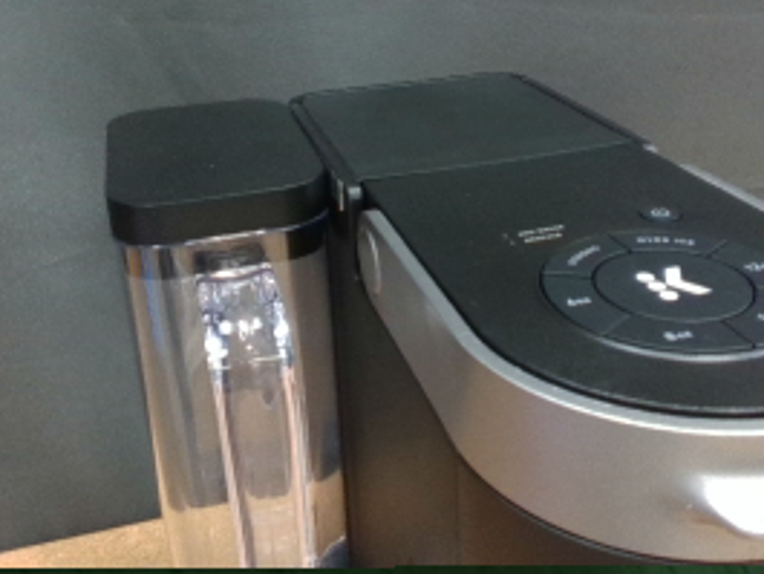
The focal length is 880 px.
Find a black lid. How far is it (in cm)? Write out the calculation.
Location: (220, 168)
Endpoints: (108, 183), (317, 157)
Span in the image = √((317 − 108)² + (183 − 157)²) = 211 px
True span ≈ 7.5 cm
Distance = focal length × true span / span in the image = 880 × 7.5 / 211 = 31.3 cm
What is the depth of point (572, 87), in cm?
55.6
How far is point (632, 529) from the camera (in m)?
0.187
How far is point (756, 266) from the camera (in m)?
0.233
